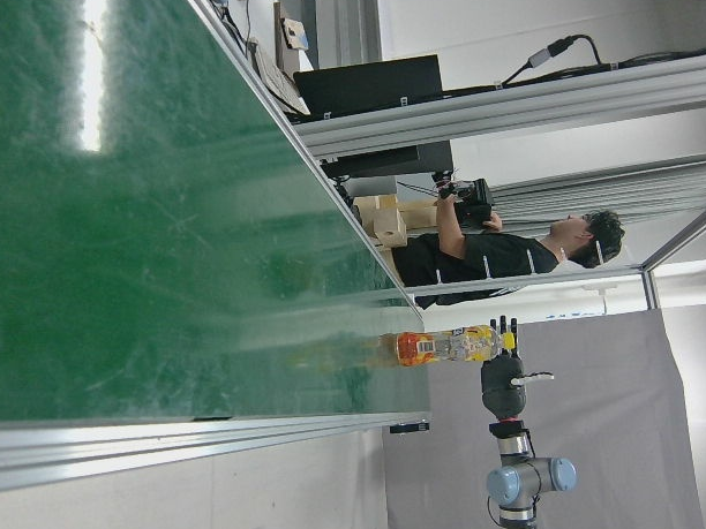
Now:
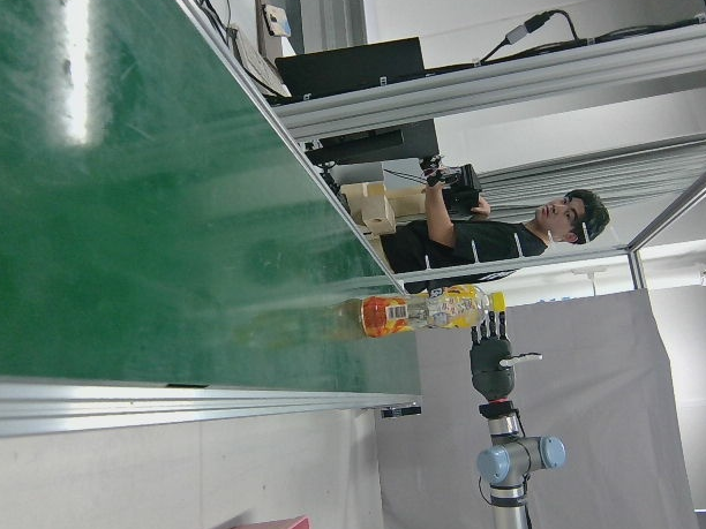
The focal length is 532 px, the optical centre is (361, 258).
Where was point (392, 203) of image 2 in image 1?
[404, 215]
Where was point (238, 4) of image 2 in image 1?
[257, 17]
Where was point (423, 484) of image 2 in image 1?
[431, 501]
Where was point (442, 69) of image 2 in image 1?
[463, 91]
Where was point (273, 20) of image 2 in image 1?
[292, 33]
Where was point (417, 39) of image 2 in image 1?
[435, 57]
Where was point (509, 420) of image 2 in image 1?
[519, 439]
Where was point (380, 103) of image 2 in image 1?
[398, 123]
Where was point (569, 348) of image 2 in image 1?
[581, 367]
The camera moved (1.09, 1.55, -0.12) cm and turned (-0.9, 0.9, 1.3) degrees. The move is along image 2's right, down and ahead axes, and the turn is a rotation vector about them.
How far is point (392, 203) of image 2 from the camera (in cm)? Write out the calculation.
Same point in image 1: (404, 215)
Lens distortion: small
With the camera's turn undone = (404, 215) rotated by (0.9, -0.9, -1.3) degrees = (395, 206)
Shift in x = 395 - 392 = 3 px, too small to triangulate
Depth by eye ~ 248.6 cm
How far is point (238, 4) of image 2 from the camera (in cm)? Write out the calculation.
Same point in image 1: (257, 17)
Lens distortion: small
With the camera's turn undone = (257, 17) rotated by (0.9, -0.9, -1.3) degrees = (242, 9)
Shift in y = 9 - 4 = 5 px, too small to triangulate
Depth by eye ~ 125.3 cm
